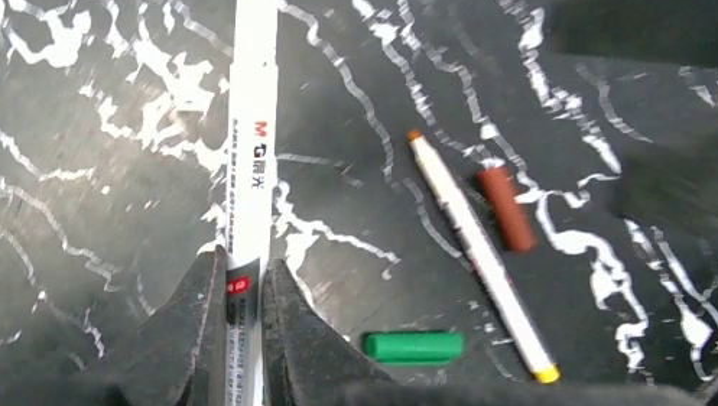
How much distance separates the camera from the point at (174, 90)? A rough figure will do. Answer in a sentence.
Looking through the camera, the point at (174, 90) is about 25 centimeters away.

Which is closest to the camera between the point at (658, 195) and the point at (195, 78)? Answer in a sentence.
For the point at (658, 195) versus the point at (195, 78), closer to the camera is the point at (658, 195).

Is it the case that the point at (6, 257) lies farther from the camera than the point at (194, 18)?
Nope

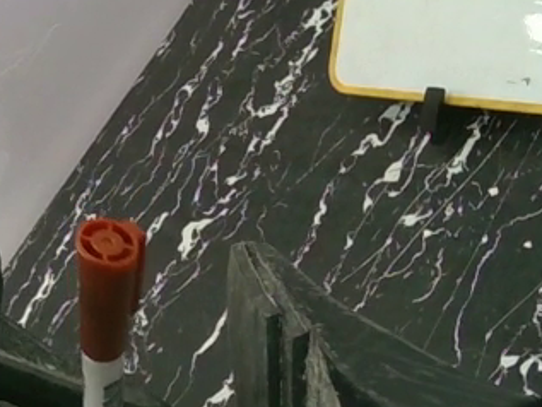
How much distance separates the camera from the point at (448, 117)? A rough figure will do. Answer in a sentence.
Looking through the camera, the point at (448, 117) is about 56 centimeters away.

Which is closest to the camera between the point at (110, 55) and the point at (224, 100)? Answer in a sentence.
For the point at (110, 55) versus the point at (224, 100), closer to the camera is the point at (224, 100).

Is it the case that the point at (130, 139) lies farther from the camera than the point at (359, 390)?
Yep

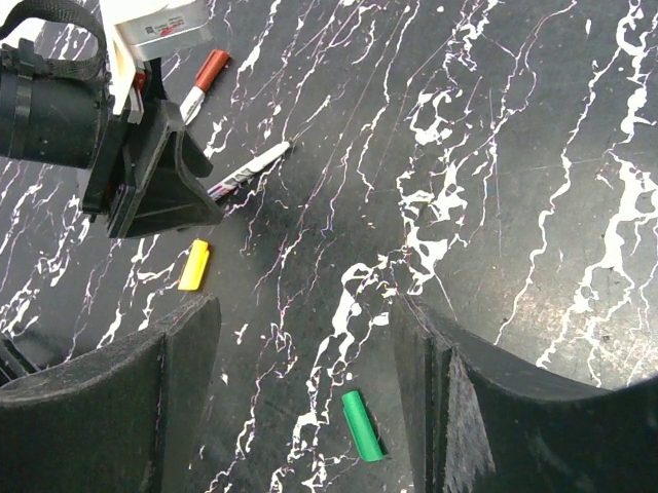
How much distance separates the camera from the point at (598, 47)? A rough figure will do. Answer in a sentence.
Looking through the camera, the point at (598, 47) is about 27 centimeters away.

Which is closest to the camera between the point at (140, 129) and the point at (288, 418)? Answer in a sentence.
For the point at (140, 129) versus the point at (288, 418), closer to the camera is the point at (140, 129).

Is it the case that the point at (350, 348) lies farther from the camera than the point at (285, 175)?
Nope

